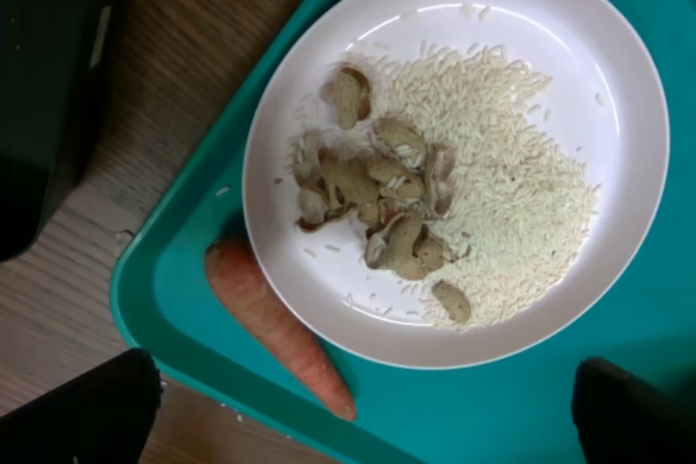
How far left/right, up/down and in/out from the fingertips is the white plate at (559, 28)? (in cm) 7.9 to the right, 5.9 up, 13.1 forward
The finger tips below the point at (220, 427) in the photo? no
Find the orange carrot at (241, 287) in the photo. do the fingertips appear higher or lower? lower
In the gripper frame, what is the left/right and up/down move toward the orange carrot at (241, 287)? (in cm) 5.5 to the left, 4.3 down
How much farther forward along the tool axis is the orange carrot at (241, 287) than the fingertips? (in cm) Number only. 9.1
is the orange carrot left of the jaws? yes
